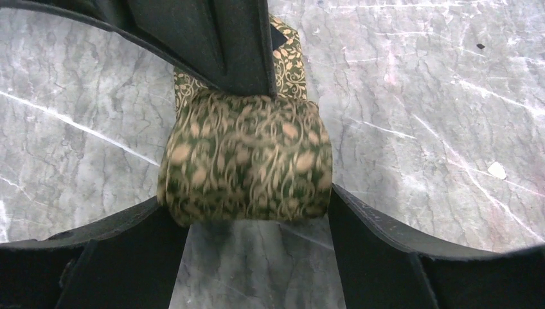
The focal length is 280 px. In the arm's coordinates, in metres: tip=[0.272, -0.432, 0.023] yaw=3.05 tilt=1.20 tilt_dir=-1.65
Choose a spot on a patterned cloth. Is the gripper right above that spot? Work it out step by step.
Patterned cloth: at (247, 167)
Going straight down, the gripper lands at: (260, 188)
Gap right in the image: about -0.002 m
Gap up in the image: about -0.001 m
Image right, in the arm's axes = (cos(yaw), sin(yaw)) = (cos(3.05), sin(3.05)) = (-0.996, 0.091)
Image up, in the arm's axes = (-sin(yaw), cos(yaw)) = (-0.091, -0.996)
Move = gap right * image right + gap up * image up = -0.002 * (-0.996, 0.091) + (-0.001) * (-0.091, -0.996) = (0.002, 0.001) m
New position = tip + move = (0.272, -0.432) + (0.002, 0.001) = (0.274, -0.431) m
Length of the move = sqrt(0.002^2 + 0.001^2) = 0.002 m
Lined up (within 0.02 m)? 0.002 < 0.02, so yes
